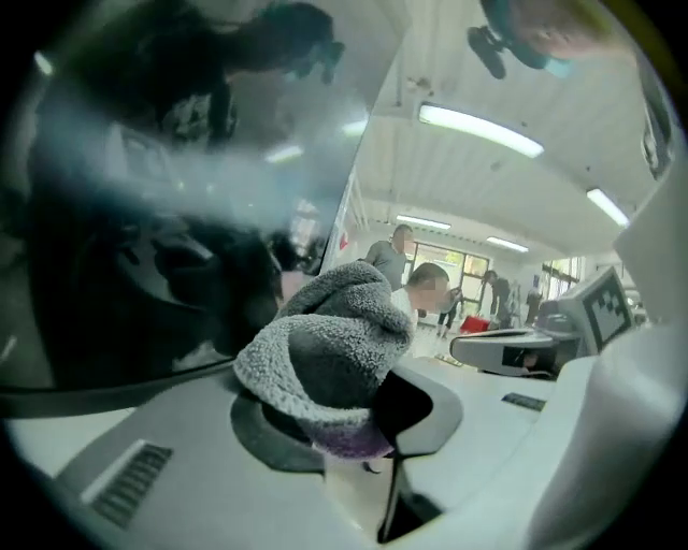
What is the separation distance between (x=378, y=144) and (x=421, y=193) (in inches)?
61.11

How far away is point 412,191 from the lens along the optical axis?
10.206 ft

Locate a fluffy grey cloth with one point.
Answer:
(321, 349)

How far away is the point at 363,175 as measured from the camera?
2941 mm

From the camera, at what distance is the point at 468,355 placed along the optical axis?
148 mm

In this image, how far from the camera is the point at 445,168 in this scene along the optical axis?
7.075 feet

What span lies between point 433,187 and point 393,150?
118.4cm

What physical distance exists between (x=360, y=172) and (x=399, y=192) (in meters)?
1.008

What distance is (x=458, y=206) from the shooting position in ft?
10.094

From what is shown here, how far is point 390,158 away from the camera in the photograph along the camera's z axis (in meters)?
2.310

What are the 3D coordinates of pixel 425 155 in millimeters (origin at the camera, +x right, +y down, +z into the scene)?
(1235, -1796, 2029)

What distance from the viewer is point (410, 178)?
270.3 cm

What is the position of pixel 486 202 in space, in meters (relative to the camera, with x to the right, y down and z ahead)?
(2.915, -1.438, 2.568)

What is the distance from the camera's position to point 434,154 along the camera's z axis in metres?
1.942
